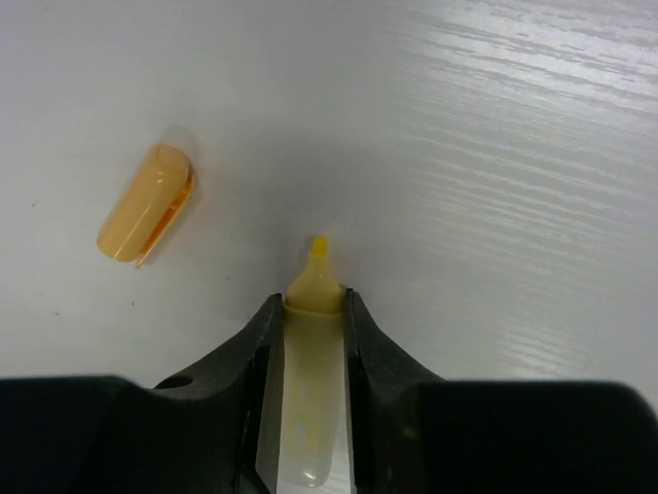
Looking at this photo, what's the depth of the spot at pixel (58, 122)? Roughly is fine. around 150 mm
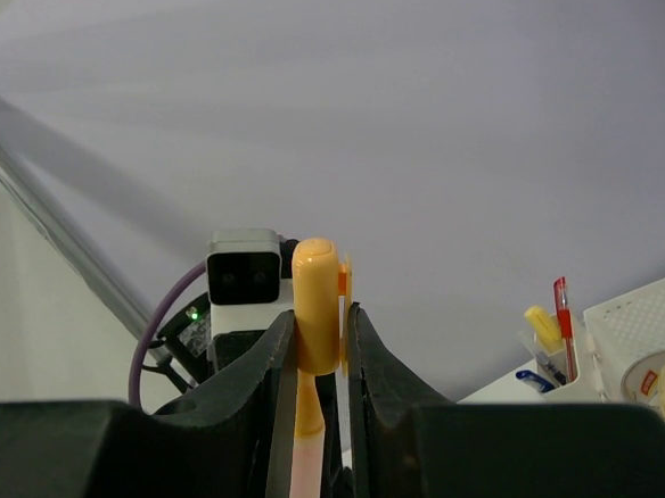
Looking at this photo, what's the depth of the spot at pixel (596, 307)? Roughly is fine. around 535 mm
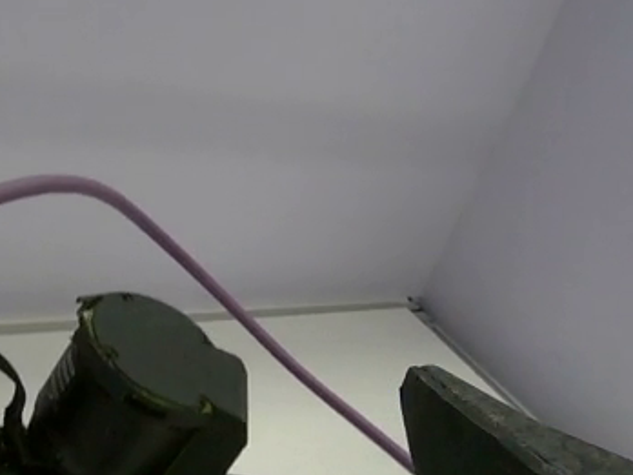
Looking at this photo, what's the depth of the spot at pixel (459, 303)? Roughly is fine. around 1156 mm
